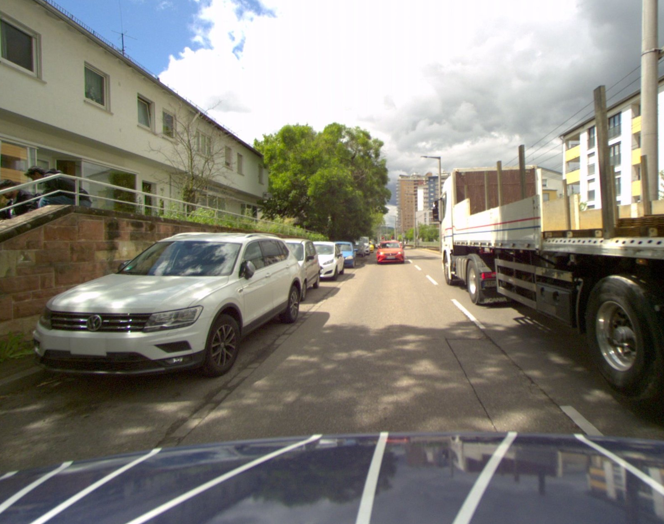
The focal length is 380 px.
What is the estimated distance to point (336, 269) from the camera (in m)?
14.5

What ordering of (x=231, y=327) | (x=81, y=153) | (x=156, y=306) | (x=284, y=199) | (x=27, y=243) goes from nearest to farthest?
(x=156, y=306) < (x=231, y=327) < (x=27, y=243) < (x=81, y=153) < (x=284, y=199)

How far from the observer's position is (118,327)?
3968mm

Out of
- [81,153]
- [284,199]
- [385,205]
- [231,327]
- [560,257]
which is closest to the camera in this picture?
[560,257]

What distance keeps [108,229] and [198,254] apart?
1968mm

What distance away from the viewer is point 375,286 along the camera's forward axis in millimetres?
13389

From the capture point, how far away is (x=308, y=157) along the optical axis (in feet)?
82.1

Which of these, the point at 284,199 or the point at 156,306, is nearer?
the point at 156,306

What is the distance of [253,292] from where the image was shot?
551 centimetres

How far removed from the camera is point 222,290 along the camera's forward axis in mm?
4931

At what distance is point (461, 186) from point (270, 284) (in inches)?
242

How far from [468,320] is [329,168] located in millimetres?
19260

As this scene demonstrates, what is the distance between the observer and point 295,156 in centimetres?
2977

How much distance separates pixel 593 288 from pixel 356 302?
6.39m

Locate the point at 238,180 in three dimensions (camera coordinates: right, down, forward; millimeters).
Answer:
(-5834, -5312, 25537)

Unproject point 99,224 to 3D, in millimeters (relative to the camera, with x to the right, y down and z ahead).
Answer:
(-3518, -588, 6427)

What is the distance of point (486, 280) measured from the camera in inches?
289

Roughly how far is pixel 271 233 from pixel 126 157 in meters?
5.99

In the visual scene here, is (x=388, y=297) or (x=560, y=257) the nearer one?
(x=560, y=257)

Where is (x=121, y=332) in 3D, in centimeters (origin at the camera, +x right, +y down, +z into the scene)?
(-192, 65, 391)

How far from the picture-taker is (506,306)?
7.18m

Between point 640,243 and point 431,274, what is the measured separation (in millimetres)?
11940

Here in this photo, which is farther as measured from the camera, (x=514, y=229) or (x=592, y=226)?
(x=592, y=226)
